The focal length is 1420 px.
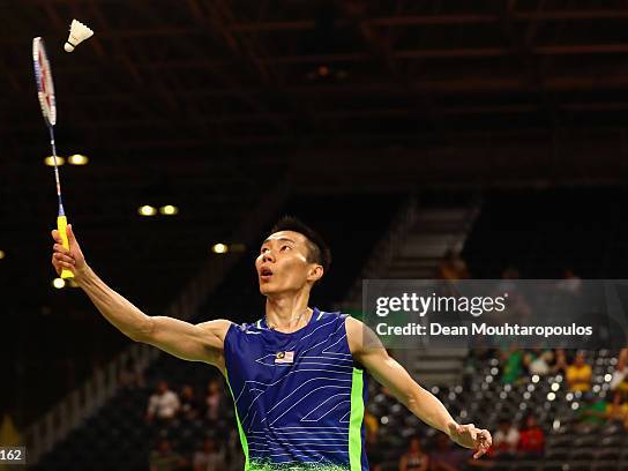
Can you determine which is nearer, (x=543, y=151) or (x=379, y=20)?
(x=379, y=20)

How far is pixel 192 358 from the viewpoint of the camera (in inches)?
219

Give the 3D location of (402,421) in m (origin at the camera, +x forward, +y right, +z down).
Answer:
(19.76, 1.23, 2.59)

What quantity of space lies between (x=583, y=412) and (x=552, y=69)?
800cm

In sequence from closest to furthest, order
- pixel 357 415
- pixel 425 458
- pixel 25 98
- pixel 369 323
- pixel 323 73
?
pixel 357 415
pixel 369 323
pixel 425 458
pixel 323 73
pixel 25 98

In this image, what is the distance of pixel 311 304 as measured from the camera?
955 inches

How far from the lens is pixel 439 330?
1068cm

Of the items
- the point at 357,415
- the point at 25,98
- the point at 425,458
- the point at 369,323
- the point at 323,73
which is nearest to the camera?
the point at 357,415

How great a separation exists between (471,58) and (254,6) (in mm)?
5061

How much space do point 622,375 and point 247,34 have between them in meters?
8.63

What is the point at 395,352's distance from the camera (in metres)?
15.4

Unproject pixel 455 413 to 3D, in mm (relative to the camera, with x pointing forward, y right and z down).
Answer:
(19193, 1905, 2403)

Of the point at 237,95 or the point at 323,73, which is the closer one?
the point at 323,73

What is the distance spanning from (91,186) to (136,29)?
438 inches

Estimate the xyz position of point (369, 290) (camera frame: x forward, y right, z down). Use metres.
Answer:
(11.28, 0.44, 0.43)

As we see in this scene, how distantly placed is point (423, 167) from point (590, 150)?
324 centimetres

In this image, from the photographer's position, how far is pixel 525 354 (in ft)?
60.1

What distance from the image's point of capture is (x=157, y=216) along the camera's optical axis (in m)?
33.9

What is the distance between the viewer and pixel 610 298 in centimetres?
1059

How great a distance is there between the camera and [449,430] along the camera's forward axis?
16.6ft

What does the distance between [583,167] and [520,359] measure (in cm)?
915

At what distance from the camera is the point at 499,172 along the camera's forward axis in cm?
2752
